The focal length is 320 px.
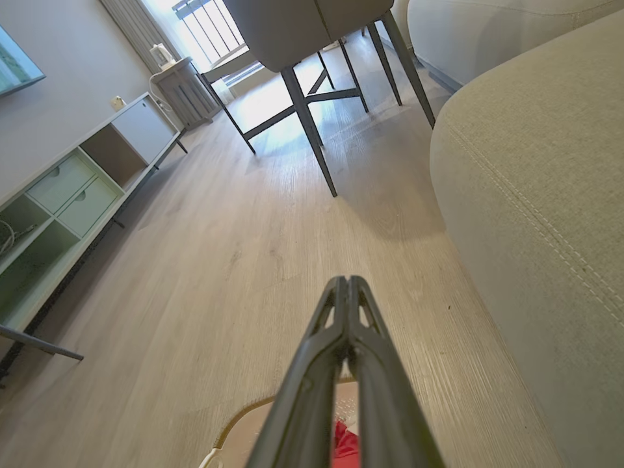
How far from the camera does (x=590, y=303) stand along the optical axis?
0.706 feet

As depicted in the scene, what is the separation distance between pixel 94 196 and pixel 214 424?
60.39 inches

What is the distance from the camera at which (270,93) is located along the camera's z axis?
2.81m

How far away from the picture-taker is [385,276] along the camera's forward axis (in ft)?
2.40

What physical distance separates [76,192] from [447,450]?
6.274ft

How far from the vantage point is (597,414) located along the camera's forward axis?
0.22 m

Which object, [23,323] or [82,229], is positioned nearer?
[23,323]

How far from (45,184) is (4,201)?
0.657 feet

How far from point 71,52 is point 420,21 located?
2.70 m

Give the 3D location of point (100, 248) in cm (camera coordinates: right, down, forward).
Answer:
(-125.6, 8.7, 203.3)

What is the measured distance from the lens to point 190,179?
2.15 metres

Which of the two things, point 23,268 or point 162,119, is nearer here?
point 23,268

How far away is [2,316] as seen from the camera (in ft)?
4.67

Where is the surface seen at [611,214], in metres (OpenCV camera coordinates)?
(0.218, -0.014, 0.210)

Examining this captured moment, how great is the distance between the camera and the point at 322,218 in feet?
3.42

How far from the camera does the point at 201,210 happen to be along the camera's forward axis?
164.8 cm

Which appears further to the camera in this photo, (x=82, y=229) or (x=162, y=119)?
(x=162, y=119)
